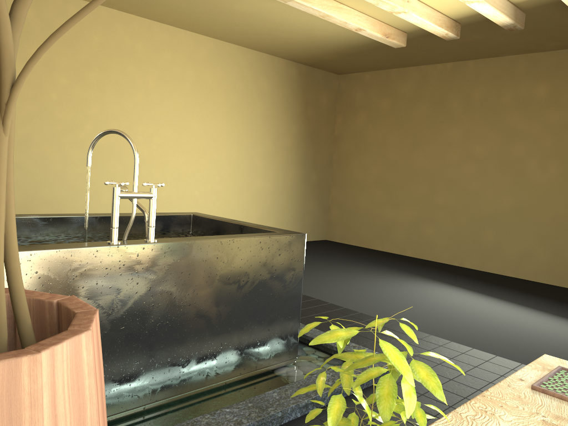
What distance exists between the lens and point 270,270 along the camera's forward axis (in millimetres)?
2538

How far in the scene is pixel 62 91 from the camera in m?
4.95

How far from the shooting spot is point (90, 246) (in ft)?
6.13

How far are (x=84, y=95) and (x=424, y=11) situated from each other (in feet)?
11.3

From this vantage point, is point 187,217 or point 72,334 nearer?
point 72,334

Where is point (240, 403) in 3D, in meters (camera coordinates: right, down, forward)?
(-0.19, 0.85, 2.11)

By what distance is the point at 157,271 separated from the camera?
2.07m

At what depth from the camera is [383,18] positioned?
192 inches

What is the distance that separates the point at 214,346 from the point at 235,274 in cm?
35

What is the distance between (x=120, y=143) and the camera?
214 inches

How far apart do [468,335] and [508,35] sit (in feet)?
10.9

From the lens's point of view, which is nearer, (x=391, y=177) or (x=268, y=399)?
(x=268, y=399)

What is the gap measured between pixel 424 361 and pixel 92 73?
427 cm

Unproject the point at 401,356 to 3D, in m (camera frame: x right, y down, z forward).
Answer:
(0.13, 0.17, 0.56)

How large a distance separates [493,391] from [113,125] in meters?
4.74

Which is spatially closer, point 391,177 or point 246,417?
point 246,417

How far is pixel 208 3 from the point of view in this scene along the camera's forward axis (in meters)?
4.80

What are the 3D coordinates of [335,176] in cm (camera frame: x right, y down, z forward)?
(82, -47, 790)

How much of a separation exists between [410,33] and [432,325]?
3.22m

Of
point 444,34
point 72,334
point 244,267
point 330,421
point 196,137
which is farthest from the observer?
point 196,137

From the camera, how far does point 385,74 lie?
722 centimetres

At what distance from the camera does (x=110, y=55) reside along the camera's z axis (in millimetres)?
5246

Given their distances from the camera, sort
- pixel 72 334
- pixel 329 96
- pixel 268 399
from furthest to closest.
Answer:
1. pixel 329 96
2. pixel 268 399
3. pixel 72 334
